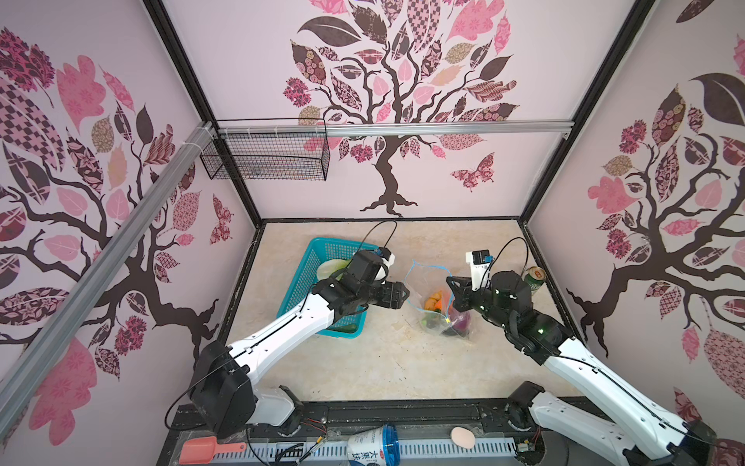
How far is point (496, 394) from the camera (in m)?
0.816
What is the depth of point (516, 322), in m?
0.546
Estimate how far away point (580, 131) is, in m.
0.930
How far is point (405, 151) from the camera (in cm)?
104.2
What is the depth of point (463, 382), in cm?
82.2
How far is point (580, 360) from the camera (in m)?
0.481
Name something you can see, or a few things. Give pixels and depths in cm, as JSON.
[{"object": "black wire basket", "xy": [241, 149], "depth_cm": 96.5}]
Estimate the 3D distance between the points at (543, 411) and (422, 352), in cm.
34.8
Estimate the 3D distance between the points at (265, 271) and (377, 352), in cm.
53.5
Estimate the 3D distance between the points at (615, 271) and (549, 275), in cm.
30.1
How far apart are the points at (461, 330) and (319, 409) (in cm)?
46.0
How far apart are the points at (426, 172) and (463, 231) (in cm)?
29.7
